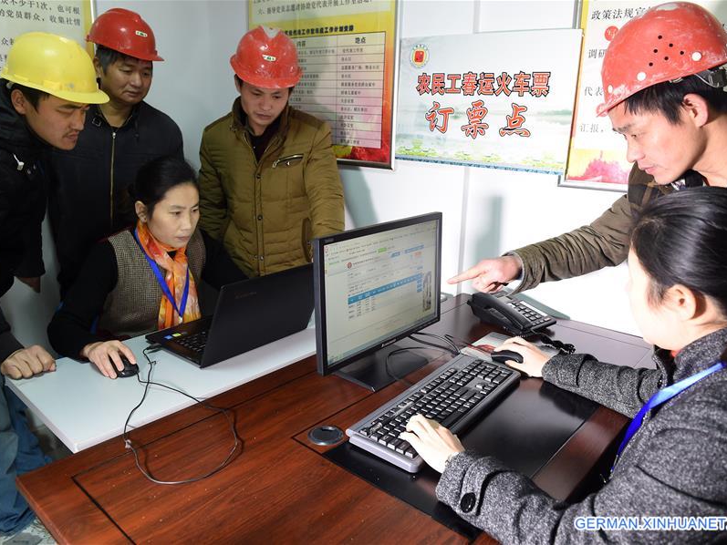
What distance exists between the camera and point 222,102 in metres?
2.87

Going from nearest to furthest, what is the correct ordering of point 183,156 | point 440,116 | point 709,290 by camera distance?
point 709,290, point 440,116, point 183,156

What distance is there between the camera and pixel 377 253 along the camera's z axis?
1307 millimetres

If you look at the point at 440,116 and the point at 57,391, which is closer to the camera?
the point at 57,391

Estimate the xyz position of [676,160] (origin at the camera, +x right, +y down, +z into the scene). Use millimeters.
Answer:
(711, -254, 1205)

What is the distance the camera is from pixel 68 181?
2.17 meters

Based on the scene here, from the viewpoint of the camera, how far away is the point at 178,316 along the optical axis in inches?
74.4

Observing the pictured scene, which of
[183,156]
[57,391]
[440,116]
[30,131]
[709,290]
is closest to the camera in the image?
[709,290]

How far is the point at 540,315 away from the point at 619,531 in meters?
1.13

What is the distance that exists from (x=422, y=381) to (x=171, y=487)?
0.59 m

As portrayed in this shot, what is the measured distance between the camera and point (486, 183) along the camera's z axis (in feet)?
6.63

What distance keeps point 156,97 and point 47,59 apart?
44.3 inches

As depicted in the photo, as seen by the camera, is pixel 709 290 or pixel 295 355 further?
pixel 295 355

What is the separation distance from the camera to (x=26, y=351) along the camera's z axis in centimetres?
140

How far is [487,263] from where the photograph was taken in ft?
5.39

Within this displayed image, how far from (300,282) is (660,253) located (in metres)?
0.95

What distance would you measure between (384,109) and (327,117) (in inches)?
13.8

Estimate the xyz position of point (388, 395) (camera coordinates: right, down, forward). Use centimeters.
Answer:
(6, 30, 129)

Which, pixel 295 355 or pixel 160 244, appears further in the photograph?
pixel 160 244

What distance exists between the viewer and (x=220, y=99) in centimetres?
287

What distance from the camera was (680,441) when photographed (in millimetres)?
670

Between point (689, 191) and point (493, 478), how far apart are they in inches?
21.2

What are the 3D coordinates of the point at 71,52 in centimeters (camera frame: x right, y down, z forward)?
(-87, -66, 160)
